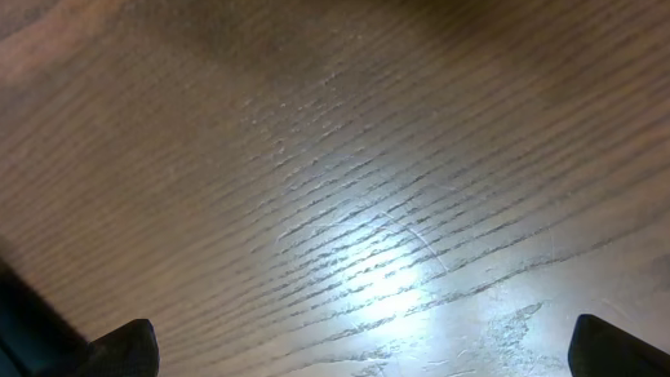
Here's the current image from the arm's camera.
depth of the spot at (x=616, y=152): 14.9 centimetres.
sensor-to-spot at (x=39, y=200) distance: 19.5 centimetres.
depth at the spot at (x=274, y=313): 19.6 centimetres.
the spot at (x=519, y=297) depth estimate: 17.4 centimetres.
the spot at (x=353, y=359)–the spot at (x=324, y=239) distance: 6.4 centimetres.
